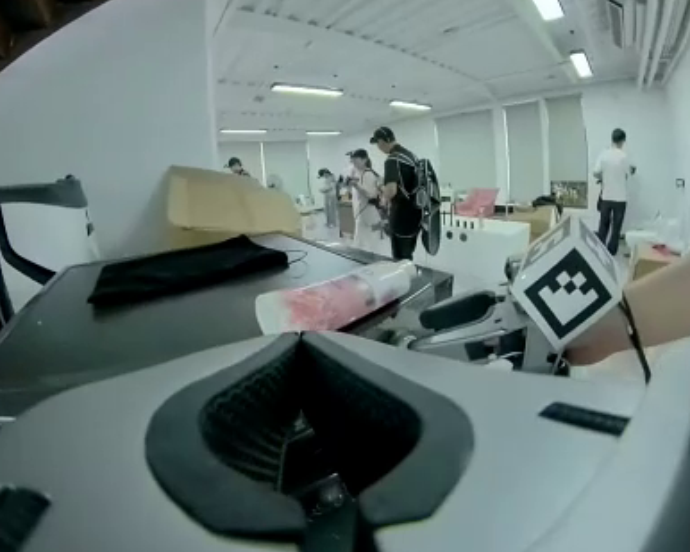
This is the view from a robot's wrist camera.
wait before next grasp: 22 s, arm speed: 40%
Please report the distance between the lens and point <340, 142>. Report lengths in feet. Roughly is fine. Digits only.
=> 18
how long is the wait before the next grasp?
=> the wait before the next grasp is 22 seconds.
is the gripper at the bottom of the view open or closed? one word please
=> open
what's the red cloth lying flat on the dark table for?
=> the cloth on the table is black, not red
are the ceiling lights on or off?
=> they're on
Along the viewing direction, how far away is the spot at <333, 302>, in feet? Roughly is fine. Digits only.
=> 1
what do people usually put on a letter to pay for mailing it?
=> a postage stamp
